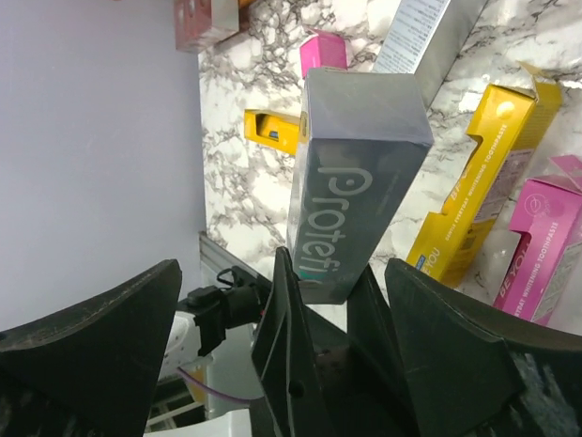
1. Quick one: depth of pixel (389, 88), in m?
Around 0.12 metres.
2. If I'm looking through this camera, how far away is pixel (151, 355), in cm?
Around 12 centimetres.
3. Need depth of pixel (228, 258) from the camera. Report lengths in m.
Around 0.72 metres.
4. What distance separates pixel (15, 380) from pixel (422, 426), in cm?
Around 10 centimetres.
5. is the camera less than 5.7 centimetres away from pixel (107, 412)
No.
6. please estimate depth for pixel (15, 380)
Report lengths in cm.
Around 6 centimetres.
